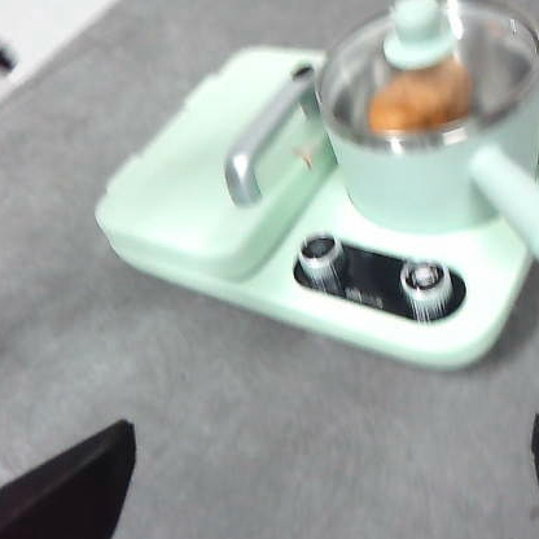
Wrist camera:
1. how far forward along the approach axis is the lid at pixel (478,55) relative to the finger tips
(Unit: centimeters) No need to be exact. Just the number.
35
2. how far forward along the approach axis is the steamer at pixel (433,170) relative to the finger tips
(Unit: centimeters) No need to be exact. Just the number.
28
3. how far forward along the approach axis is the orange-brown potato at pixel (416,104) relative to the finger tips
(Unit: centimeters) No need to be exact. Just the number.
32
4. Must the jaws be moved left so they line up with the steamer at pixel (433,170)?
no
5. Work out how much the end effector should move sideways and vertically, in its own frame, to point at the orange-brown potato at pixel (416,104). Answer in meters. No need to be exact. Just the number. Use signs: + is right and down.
(0.06, -0.05)
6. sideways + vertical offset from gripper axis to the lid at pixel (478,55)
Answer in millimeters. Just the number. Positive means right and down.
(105, -82)
